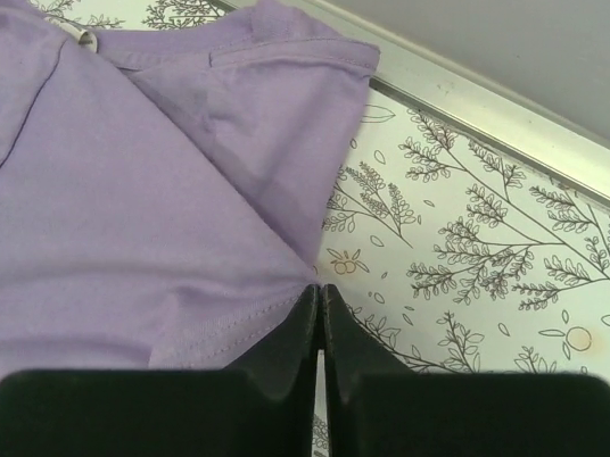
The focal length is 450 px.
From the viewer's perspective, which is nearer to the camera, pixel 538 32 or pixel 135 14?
pixel 538 32

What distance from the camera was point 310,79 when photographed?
184 mm

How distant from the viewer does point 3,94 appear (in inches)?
8.63

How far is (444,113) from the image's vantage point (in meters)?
0.197

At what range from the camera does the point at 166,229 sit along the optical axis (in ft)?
0.631

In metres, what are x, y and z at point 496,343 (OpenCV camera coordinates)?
(0.075, 0.045, 0.170)

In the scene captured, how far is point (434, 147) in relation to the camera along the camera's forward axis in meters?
0.190

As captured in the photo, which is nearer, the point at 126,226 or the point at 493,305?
the point at 493,305

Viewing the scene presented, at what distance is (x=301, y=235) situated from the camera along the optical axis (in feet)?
0.613

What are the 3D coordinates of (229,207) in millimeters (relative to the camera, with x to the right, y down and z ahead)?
(-31, -9, 185)

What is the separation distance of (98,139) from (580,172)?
21.2cm

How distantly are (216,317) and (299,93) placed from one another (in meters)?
0.097

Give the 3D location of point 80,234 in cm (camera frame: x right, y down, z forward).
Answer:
(-9.9, 0.3, 20.2)

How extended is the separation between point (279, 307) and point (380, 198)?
0.206 ft

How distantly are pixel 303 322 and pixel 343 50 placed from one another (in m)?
0.122

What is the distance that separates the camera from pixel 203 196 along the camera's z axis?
19.0 cm

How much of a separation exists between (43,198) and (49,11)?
0.109 m

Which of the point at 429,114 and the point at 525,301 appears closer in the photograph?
the point at 525,301

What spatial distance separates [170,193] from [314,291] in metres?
0.091

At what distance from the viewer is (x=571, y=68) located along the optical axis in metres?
0.166

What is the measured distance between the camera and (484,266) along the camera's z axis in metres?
0.177

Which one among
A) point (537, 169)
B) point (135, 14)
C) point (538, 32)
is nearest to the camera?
point (538, 32)

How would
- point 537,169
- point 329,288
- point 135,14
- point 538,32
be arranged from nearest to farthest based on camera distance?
point 329,288 < point 538,32 < point 537,169 < point 135,14
